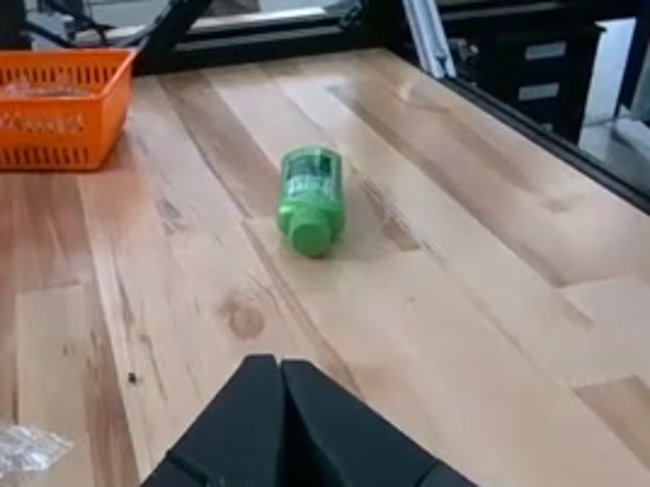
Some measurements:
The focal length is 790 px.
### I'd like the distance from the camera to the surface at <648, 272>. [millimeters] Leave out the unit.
485

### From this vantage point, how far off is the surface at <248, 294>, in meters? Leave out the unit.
0.465

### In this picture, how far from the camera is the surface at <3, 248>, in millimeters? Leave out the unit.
512

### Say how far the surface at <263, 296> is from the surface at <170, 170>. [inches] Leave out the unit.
8.1

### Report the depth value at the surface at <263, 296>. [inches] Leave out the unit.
18.2

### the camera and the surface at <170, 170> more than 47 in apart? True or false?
False.

